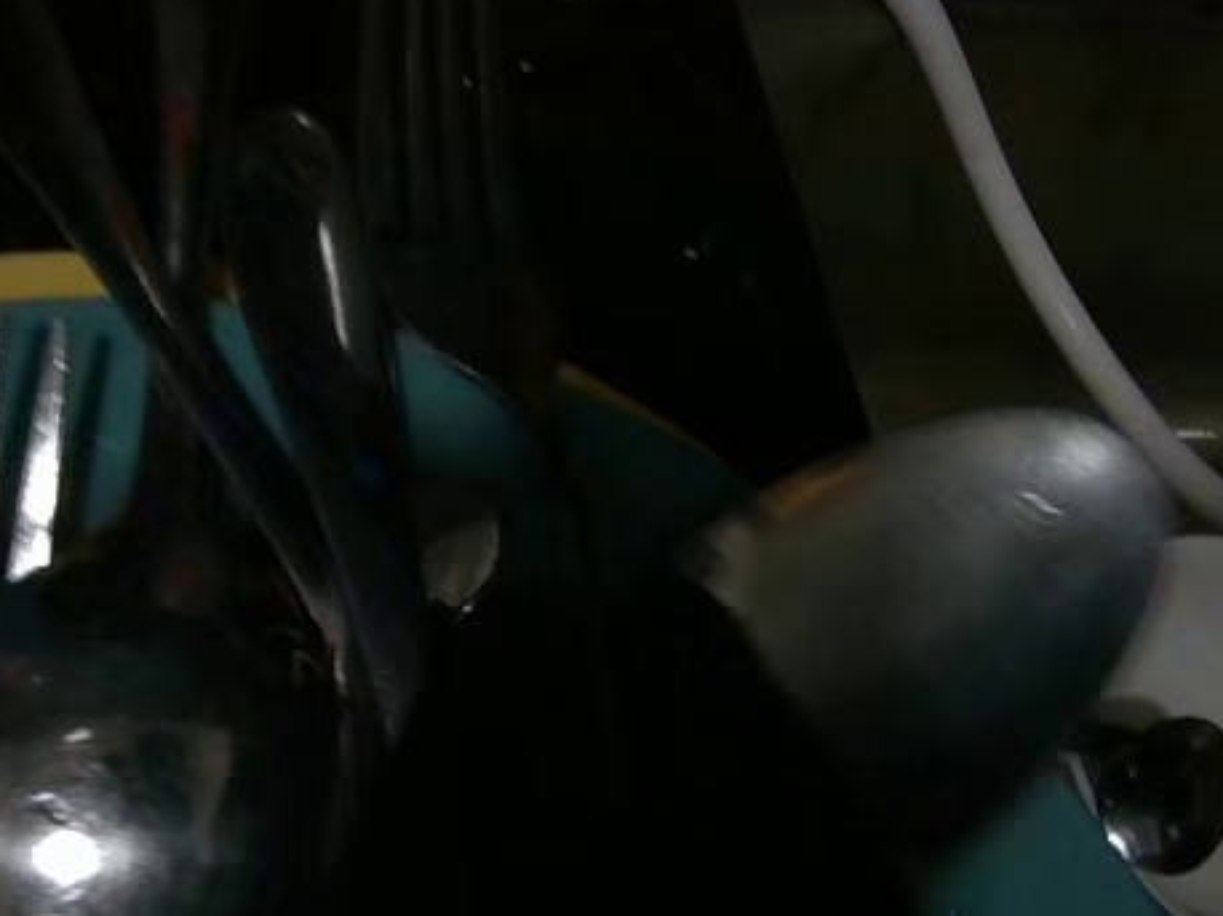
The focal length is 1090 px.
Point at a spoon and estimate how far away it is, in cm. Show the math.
Pixel: (938, 591)
Edge pixels: (867, 452), (1071, 720)
Span in pixels = sqrt((1071 - 867)^2 + (720 - 452)^2) = 337 px
Physical span: about 3.2 cm
Depth = focal length * physical span / span in pixels = 1090 * 3.2 / 337 = 10.4 cm
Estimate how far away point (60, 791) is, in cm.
9.0
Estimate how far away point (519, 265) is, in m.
0.15
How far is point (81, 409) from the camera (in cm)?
13.2
